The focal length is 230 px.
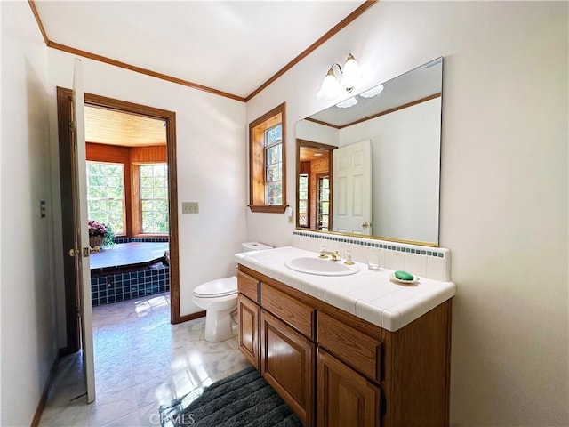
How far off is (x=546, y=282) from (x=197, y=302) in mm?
2129

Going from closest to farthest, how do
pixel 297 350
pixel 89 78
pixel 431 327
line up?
1. pixel 431 327
2. pixel 297 350
3. pixel 89 78

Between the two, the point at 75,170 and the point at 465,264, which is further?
the point at 75,170

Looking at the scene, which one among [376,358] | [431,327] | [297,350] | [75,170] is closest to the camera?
[376,358]

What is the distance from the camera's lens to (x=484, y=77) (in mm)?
997

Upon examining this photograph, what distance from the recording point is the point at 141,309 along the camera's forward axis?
2734mm

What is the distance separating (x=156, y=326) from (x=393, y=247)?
2325 millimetres

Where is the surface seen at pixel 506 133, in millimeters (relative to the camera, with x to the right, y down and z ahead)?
(895, -321, 947)

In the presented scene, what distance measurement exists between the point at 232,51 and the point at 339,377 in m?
2.27

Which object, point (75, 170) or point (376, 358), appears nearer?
point (376, 358)

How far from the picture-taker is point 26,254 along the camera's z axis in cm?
124

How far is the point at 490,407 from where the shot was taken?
101cm

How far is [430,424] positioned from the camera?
1.03 metres

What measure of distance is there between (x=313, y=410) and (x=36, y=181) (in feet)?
6.83

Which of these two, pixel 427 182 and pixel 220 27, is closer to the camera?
pixel 427 182

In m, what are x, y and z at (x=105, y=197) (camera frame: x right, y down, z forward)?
(-3.55, -0.31, 4.65)

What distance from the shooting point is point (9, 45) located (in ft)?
3.52

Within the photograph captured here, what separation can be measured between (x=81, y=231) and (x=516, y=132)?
85.8 inches

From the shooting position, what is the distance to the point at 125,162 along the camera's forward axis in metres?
4.78

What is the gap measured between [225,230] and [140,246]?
2653 millimetres

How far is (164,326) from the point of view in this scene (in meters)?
2.31

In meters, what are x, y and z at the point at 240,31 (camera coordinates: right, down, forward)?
(-0.31, -1.28, 1.66)

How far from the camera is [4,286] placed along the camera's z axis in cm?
97
